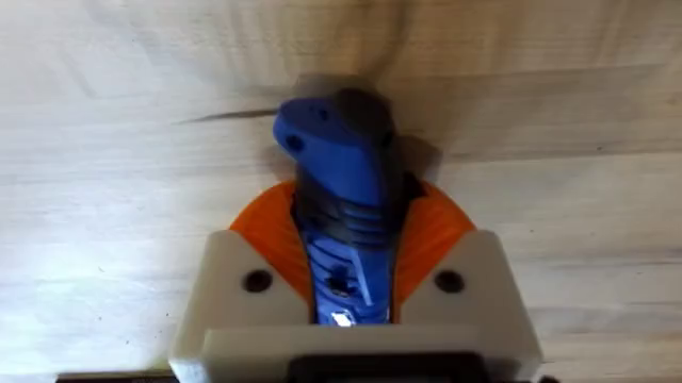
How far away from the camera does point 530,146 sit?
0.183 meters

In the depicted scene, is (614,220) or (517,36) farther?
(614,220)

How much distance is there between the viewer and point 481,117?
6.76 inches

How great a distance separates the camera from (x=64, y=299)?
0.268 meters

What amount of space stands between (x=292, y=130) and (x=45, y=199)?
0.143 meters

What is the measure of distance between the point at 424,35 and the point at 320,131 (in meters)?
0.054

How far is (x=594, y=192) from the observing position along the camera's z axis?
8.09 inches

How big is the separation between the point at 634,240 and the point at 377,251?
0.574 feet

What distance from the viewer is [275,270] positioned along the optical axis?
0.406 ft

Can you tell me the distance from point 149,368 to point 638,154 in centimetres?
40.7

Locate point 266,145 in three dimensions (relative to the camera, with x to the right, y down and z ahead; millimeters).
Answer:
(-36, -19, 180)

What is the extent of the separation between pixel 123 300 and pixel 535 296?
0.291 m

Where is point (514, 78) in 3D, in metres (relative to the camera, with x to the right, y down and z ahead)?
(0.069, -0.044, 0.159)

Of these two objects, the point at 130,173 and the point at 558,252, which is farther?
the point at 558,252

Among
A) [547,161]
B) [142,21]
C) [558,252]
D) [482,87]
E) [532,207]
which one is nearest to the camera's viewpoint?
[142,21]

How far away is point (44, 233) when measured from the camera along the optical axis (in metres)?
0.219

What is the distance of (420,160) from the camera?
187mm

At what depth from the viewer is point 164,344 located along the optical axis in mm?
321

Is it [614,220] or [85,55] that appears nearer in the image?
[85,55]

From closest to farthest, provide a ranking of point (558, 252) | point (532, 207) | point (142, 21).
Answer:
point (142, 21), point (532, 207), point (558, 252)

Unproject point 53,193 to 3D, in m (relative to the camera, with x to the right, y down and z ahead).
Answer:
(-0.148, 0.004, 0.198)

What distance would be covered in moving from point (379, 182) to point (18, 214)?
19.6 centimetres

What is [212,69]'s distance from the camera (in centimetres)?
15.4
